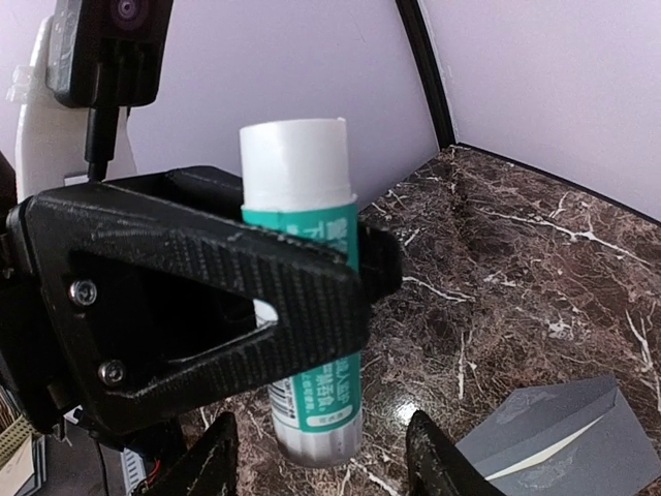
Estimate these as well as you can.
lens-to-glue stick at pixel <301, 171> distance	6 cm
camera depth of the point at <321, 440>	8 cm
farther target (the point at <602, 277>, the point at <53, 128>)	The point at <602, 277>
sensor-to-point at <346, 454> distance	8 cm
